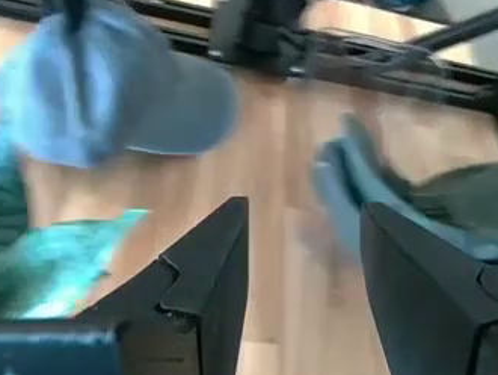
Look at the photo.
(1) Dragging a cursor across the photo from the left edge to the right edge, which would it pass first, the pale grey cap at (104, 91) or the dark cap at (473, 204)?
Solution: The pale grey cap
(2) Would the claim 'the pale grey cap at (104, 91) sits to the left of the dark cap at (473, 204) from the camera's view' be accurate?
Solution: Yes
